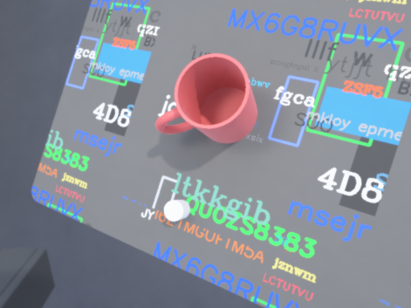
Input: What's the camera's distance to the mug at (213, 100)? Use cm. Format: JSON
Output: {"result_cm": 33.8}
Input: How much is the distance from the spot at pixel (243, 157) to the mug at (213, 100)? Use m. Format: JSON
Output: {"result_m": 0.076}
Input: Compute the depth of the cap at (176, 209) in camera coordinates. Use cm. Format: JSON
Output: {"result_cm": 31.2}
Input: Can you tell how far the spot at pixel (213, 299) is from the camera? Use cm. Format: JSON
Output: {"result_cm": 31.4}
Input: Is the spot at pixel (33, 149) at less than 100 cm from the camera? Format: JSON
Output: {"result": true}
